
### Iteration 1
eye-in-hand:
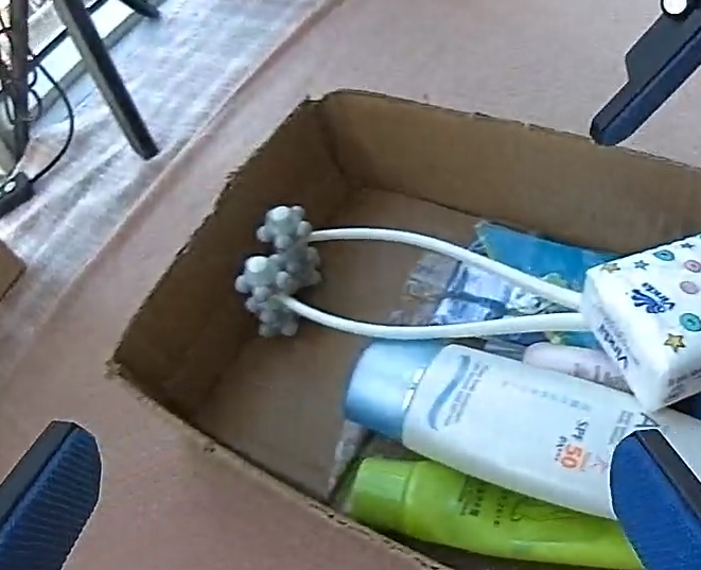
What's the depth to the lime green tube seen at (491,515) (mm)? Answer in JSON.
{"answer_mm": 242}
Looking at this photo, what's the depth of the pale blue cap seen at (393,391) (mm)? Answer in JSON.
{"answer_mm": 266}
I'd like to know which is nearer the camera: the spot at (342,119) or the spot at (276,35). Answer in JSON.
{"answer": "spot at (342,119)"}

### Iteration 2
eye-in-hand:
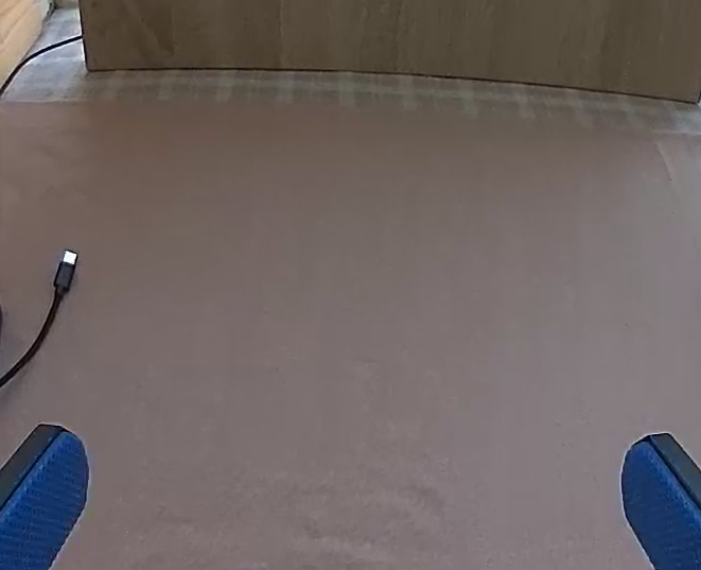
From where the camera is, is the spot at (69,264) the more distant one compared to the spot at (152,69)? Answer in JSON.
{"answer": false}
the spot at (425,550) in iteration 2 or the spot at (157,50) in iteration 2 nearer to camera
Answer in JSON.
{"answer": "spot at (425,550) in iteration 2"}
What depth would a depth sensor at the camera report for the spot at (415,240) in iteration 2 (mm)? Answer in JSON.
{"answer_mm": 435}
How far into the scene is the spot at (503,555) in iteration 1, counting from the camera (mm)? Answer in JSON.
{"answer_mm": 238}
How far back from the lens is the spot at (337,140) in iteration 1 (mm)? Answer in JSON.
{"answer_mm": 369}
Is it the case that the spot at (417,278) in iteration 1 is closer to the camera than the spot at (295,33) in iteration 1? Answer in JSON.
{"answer": true}
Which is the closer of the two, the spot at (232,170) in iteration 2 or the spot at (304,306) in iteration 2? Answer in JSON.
{"answer": "spot at (304,306) in iteration 2"}
